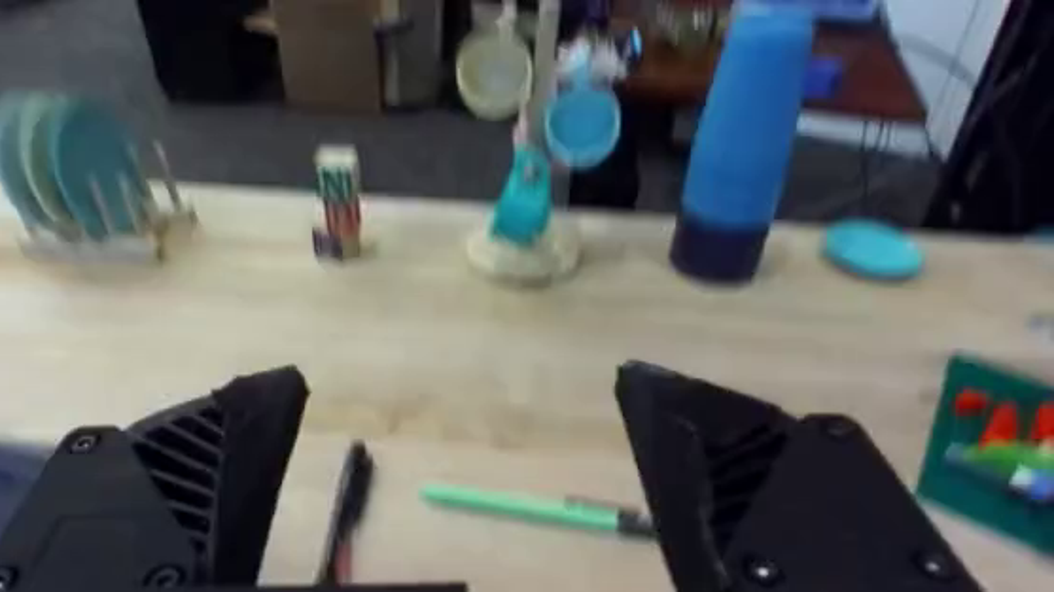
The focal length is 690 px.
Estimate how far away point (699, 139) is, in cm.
54.1
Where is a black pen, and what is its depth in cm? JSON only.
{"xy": [347, 502], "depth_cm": 39.8}
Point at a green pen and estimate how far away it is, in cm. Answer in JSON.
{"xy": [527, 505], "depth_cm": 39.4}
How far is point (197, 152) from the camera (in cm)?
289.8
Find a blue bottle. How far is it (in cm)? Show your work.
Pixel: (748, 140)
Endpoints: (700, 116), (791, 147)
Size in pixels = sqrt((791 - 700)^2 + (147 - 116)^2) = 96 px
Actual size ≈ 7.0 cm
Depth = focal length * actual size / size in pixels = 690 * 7.0 / 96 = 50.3 cm
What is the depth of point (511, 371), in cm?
49.4
